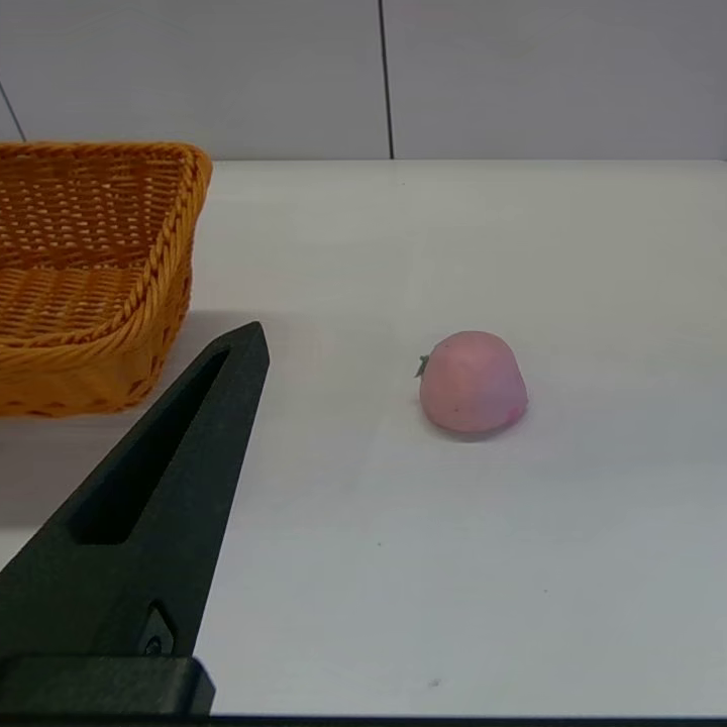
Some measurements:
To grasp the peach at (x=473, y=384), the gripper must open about 60 mm.
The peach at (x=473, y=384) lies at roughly 351 mm from the camera.
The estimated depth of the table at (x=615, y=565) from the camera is 313 mm.
